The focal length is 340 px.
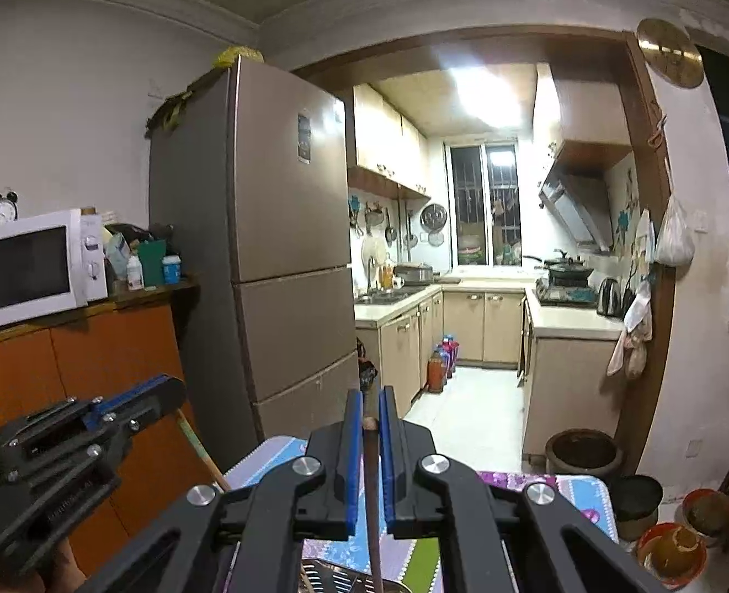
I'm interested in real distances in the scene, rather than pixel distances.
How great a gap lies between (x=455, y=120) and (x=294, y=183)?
2.424m

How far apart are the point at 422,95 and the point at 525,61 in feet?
3.937

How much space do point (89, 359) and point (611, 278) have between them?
226.9cm

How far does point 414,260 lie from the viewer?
3.612 meters

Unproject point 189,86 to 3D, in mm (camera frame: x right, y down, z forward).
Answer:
(-644, -784, 949)

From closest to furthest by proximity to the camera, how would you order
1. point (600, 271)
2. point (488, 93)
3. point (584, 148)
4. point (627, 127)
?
1. point (627, 127)
2. point (584, 148)
3. point (600, 271)
4. point (488, 93)

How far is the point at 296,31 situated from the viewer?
143.1 centimetres

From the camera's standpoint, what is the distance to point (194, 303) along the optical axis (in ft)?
3.349

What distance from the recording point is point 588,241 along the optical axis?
1.955 meters

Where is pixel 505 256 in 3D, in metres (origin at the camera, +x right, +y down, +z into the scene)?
(1.487, -0.438, 3.354)

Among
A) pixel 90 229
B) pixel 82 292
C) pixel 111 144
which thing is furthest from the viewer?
pixel 111 144

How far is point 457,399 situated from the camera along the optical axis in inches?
98.19

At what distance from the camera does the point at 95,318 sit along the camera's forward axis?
2.287ft

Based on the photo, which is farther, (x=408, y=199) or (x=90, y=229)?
(x=408, y=199)

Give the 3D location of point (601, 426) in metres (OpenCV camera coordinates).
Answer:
(1.224, 0.651, 1.339)

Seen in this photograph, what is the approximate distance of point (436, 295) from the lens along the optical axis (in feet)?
9.664

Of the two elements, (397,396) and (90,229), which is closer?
(90,229)

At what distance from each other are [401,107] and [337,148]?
65.67 inches

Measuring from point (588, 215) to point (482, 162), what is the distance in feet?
5.919

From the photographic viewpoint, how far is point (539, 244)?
10.102 feet

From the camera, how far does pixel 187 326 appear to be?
1064 mm

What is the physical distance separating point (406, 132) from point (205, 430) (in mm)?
2686

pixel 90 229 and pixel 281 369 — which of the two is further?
pixel 281 369
